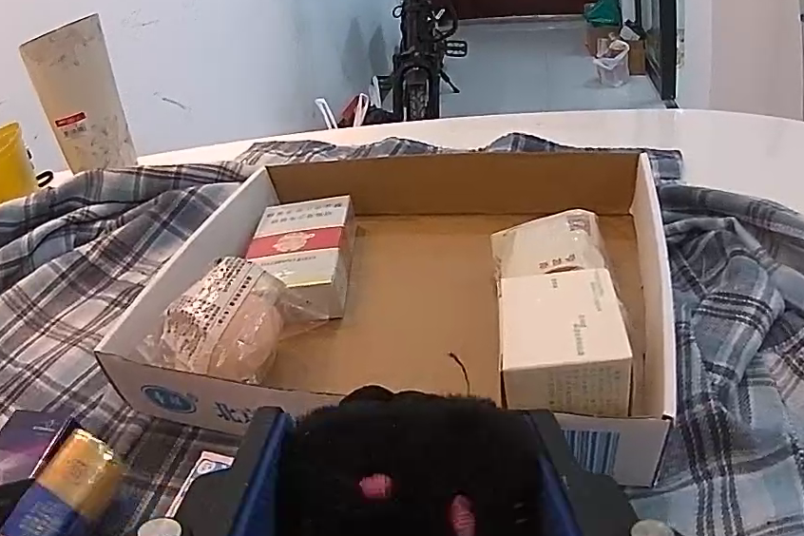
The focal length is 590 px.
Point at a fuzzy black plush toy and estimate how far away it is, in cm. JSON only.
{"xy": [411, 493], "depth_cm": 9.6}
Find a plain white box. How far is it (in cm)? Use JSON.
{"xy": [567, 346], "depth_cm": 17.9}
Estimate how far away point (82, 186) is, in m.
0.404
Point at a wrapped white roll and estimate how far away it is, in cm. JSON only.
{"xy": [548, 241], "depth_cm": 26.5}
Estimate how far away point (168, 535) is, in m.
0.072
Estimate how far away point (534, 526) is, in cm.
9.3
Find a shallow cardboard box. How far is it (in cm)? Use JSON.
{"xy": [655, 256], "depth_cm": 23.3}
